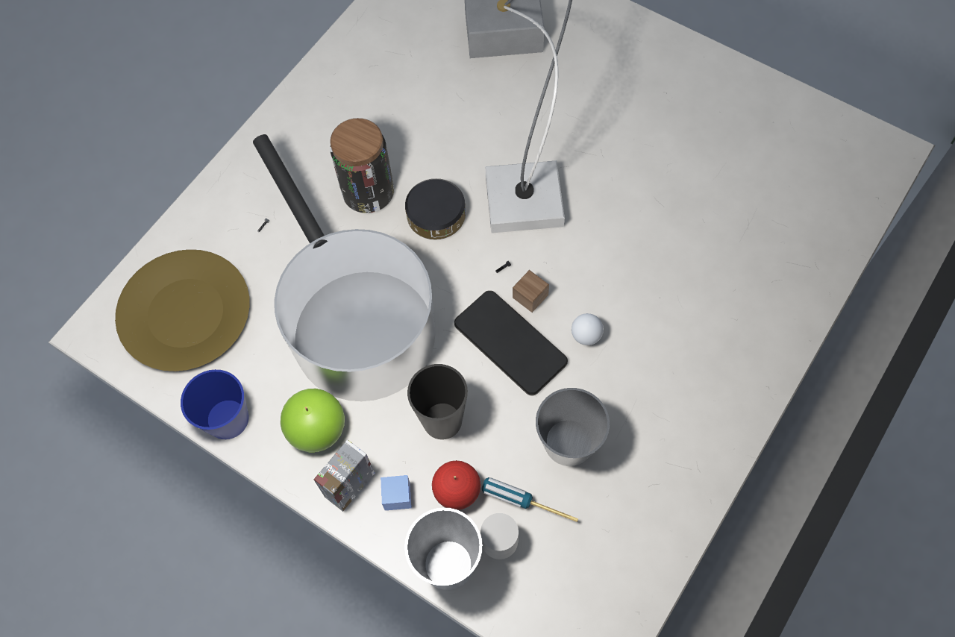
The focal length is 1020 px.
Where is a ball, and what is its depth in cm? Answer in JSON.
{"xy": [587, 329], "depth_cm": 134.3}
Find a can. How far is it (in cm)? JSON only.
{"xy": [435, 209], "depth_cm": 143.1}
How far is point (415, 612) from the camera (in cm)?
204.3
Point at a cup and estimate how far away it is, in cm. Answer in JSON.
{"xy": [571, 425], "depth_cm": 132.7}
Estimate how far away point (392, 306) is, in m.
1.405
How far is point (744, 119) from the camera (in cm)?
152.3
